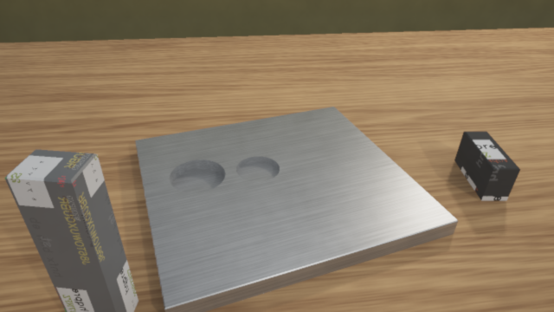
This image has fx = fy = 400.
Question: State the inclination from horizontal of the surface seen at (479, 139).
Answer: 0°

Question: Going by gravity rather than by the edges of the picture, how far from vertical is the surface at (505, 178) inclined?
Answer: 0°

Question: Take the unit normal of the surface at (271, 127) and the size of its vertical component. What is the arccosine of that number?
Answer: 0°

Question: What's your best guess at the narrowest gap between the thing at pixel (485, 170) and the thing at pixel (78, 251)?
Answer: 241 mm

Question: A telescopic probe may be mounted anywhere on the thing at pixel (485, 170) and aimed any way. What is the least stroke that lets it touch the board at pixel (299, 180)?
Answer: 42 mm

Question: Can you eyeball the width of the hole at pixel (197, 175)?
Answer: 40 mm

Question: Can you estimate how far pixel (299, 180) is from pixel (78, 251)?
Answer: 158 mm

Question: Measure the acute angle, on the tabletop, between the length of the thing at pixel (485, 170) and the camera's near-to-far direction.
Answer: 2°

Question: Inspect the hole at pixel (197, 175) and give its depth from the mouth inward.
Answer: 9 mm

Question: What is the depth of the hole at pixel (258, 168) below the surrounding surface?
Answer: 6 mm

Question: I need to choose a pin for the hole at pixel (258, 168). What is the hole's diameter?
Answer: 33 mm

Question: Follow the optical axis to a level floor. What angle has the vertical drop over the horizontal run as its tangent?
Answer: 34°

